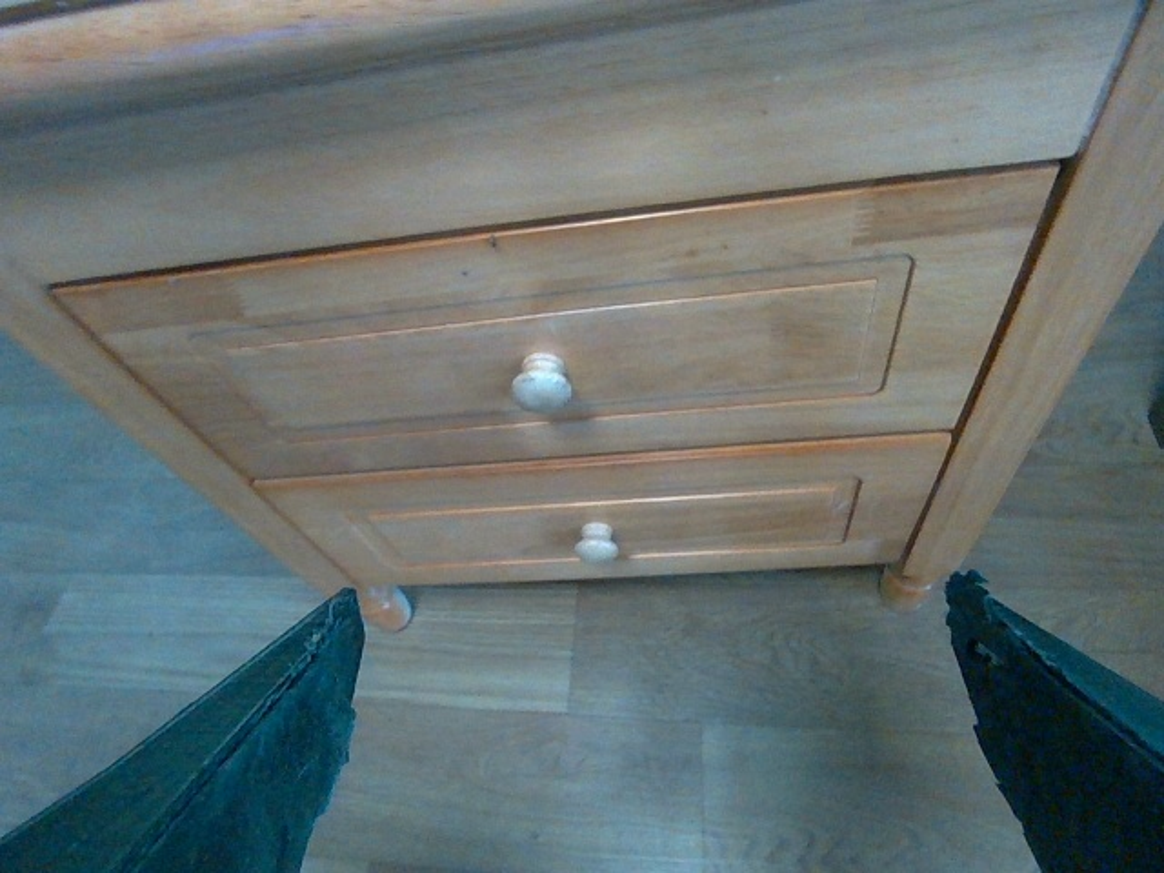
> The drawer knob located at <542, 390> width?
0.023 metres
> please estimate depth for the drawer knob located at <542, 390>
0.296 metres
